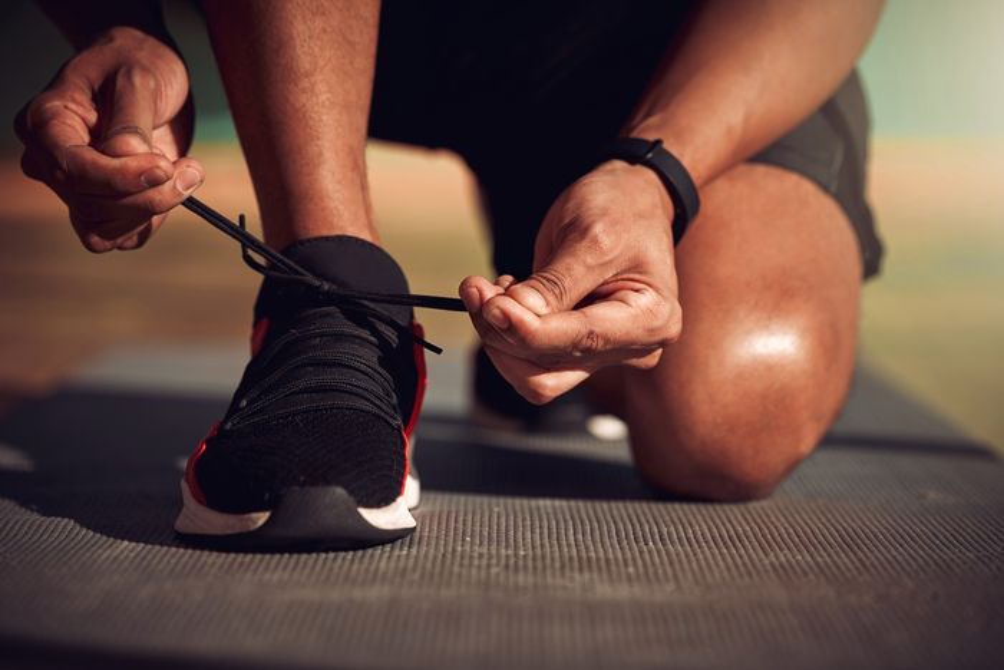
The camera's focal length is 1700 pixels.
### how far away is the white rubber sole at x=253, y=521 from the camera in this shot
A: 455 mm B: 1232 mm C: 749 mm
C

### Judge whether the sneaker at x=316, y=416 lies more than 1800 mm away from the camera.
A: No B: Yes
A

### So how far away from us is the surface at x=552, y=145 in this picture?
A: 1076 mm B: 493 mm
A

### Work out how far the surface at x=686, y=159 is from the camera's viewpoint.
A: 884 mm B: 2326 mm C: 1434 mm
A

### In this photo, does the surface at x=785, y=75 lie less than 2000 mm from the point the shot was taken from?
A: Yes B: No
A

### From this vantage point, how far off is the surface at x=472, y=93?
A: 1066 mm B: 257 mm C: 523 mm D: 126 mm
A

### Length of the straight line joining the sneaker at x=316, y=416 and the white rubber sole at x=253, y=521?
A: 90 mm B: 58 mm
B

